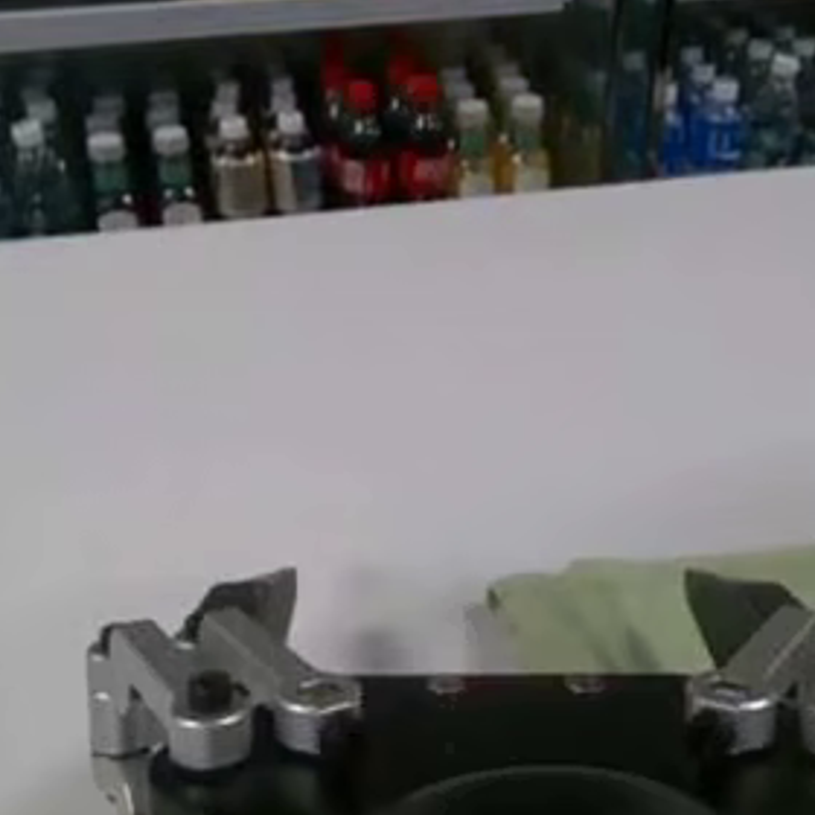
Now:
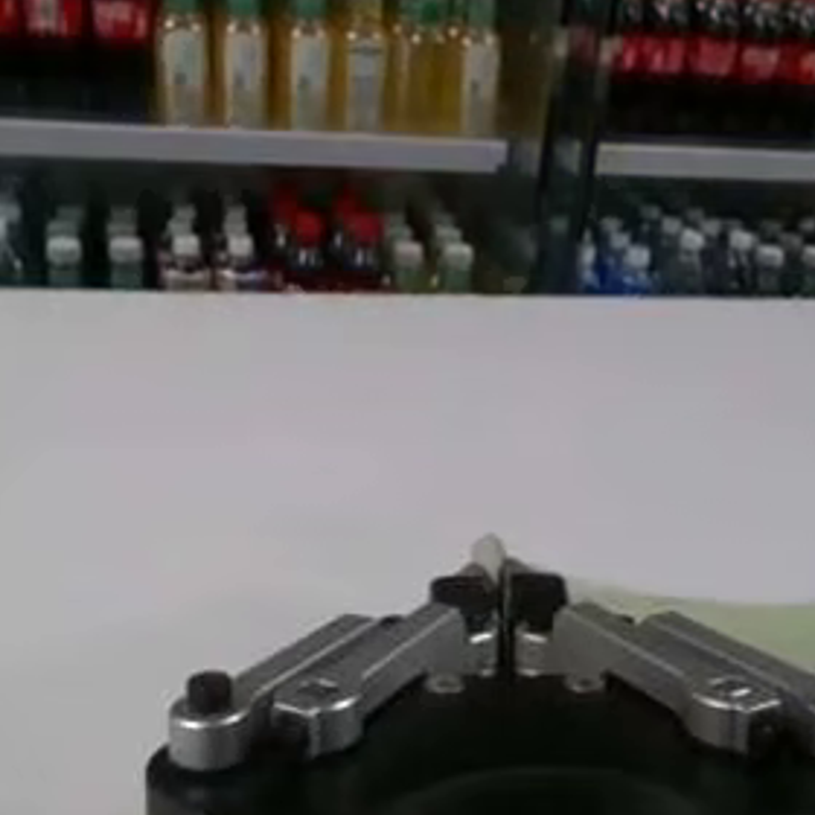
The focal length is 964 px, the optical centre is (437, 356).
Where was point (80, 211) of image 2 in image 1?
[117, 102]
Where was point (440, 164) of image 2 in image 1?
[500, 8]
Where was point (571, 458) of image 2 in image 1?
[723, 407]
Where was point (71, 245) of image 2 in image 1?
[112, 141]
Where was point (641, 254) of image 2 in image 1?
[729, 87]
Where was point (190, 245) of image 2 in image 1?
[238, 128]
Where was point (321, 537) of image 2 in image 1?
[431, 554]
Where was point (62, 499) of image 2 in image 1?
[113, 528]
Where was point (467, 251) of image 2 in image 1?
[536, 103]
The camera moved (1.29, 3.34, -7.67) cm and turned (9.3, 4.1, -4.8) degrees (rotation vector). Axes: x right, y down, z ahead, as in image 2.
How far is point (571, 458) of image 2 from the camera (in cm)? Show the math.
Match in image 1: (723, 407)
Lens distortion: small
With the camera's turn undone = (723, 407) rotated by (-9.3, -4.1, 4.8) degrees = (643, 585)
Parallax in y = 585 - 458 = 127 px
Pixels from centre = 585 - 356 = 229 px
Depth = (focal length · move down - pixels from centre · move ahead) / parallax = (964 · 3.34 - 229 · (-7.67)) / 127 = (3219.76 - (-1756.43)) / 127 = 4976.19 / 127 = 39.2 cm
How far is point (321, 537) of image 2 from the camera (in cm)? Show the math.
Match in image 1: (431, 554)
Lens distortion: small
With the camera's turn undone = (431, 554) rotated by (-9.3, -4.1, 4.8) degrees = (336, 721)
Parallax in y = 721 - 537 = 184 px
Pixels from centre = 721 - 356 = 365 px
Depth = (focal length · move down - pixels from centre · move ahead) / parallax = (964 · 3.34 - 365 · (-7.67)) / 184 = (3219.76 - (-2799.55)) / 184 = 6019.31 / 184 = 32.7 cm
